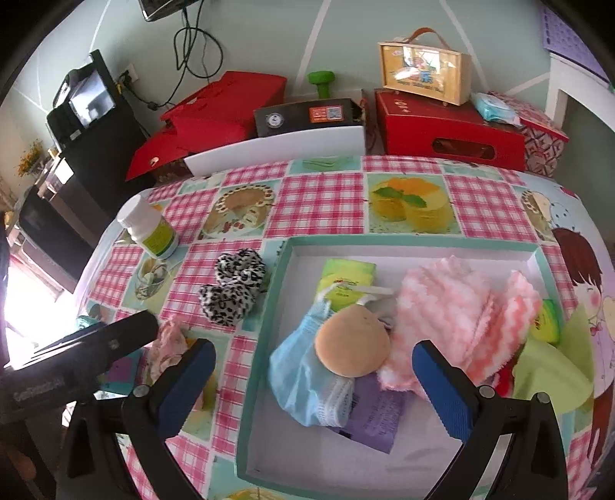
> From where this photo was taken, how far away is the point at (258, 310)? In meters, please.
0.236 meters
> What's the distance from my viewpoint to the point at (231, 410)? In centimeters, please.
18.4 centimeters
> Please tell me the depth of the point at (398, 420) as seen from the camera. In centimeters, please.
14.1 centimeters
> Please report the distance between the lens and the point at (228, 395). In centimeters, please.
19.2 centimeters
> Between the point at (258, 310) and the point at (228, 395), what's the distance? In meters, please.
0.092 meters
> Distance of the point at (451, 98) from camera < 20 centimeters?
no
